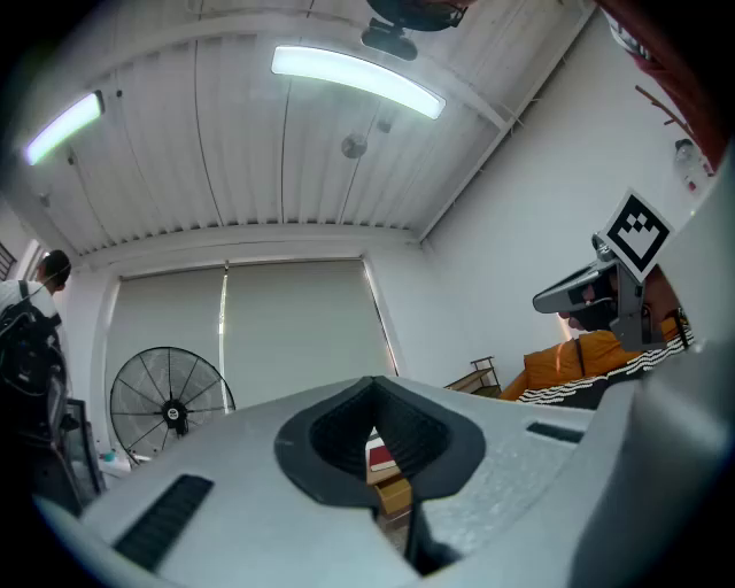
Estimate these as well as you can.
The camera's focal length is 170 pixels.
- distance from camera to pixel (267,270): 1.90 meters.
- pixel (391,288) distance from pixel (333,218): 1.18 meters.
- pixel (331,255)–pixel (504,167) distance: 2.41 meters.
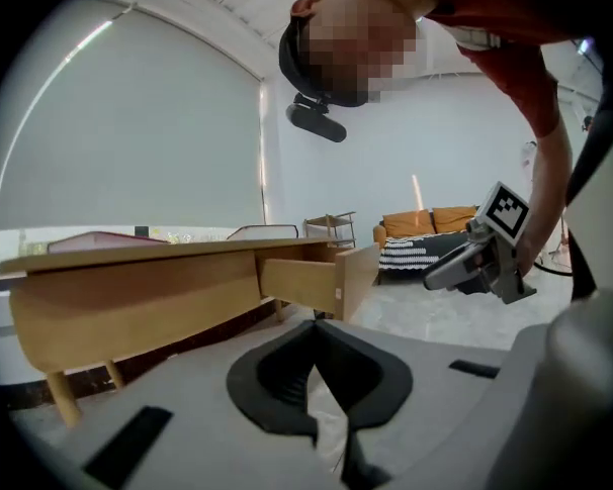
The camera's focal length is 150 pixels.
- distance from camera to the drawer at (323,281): 0.23 meters.
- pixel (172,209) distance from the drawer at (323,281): 0.92 meters.
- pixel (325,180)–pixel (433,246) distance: 1.66 meters.
